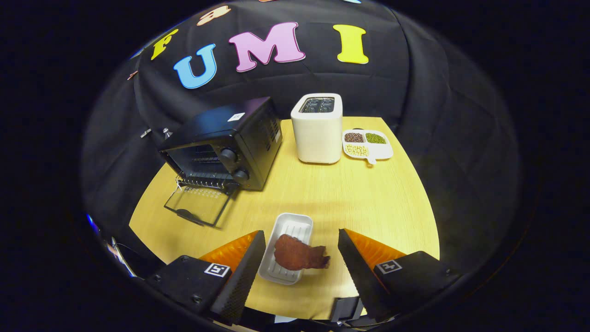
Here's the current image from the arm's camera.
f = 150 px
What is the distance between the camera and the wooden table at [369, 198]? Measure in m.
0.304 meters
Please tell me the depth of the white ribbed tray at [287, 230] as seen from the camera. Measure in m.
0.269 meters
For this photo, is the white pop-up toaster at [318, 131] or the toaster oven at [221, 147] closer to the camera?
the toaster oven
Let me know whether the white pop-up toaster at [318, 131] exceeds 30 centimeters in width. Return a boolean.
false
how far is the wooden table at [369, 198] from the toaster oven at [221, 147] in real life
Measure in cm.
33.5 centimeters
